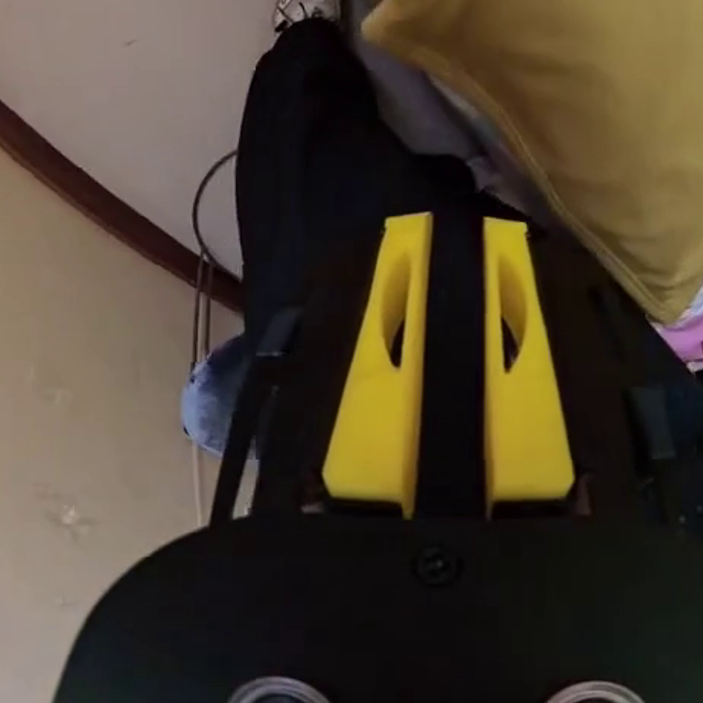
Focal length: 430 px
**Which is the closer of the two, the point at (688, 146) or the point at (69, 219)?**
The point at (688, 146)

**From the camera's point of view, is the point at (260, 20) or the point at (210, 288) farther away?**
The point at (210, 288)

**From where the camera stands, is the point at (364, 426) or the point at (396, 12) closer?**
The point at (364, 426)

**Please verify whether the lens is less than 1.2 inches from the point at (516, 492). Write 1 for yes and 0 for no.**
0

